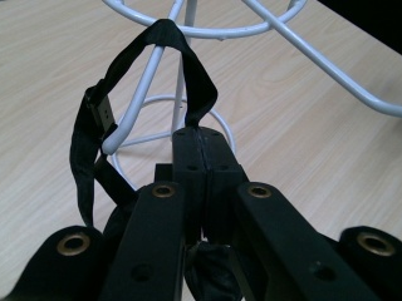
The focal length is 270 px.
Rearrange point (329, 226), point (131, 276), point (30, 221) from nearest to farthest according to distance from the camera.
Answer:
1. point (131, 276)
2. point (30, 221)
3. point (329, 226)

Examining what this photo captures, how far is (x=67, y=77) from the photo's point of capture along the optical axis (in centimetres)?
32.1

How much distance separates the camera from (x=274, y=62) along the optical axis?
392 mm

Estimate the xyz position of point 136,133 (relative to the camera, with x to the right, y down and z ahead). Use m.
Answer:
(-0.073, -0.019, 0.303)

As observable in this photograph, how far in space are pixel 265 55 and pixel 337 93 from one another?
0.109 metres

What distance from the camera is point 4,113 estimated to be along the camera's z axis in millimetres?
285

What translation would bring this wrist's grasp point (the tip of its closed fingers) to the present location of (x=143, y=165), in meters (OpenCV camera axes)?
(-0.061, 0.013, 0.176)

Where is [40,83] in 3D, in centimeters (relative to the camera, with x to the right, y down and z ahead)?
(-19.2, -8.1, 31.0)

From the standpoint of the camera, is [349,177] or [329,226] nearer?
[329,226]

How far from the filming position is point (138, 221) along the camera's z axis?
0.210ft

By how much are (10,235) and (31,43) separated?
0.244 m

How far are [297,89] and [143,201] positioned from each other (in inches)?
13.72

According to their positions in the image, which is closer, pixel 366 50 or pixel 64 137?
pixel 64 137

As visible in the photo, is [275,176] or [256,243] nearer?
[256,243]

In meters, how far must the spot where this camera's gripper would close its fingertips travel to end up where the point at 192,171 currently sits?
0.025

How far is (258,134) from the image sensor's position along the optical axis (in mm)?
331

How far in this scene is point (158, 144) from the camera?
11.89 inches

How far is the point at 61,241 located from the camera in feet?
0.191

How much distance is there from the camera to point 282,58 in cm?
39.8

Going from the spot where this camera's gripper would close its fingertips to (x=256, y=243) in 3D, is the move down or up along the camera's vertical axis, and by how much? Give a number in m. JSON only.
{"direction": "down", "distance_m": 0.020}

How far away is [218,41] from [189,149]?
329 millimetres

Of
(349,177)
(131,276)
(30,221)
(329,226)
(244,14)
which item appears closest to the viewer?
(131,276)

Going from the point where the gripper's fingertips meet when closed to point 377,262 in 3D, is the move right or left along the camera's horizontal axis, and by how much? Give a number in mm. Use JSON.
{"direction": "right", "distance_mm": 35}

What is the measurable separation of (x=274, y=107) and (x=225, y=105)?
0.064 m

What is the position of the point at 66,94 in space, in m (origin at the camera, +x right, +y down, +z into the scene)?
(-0.160, -0.066, 0.309)

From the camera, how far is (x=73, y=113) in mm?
301

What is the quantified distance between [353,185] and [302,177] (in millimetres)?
61
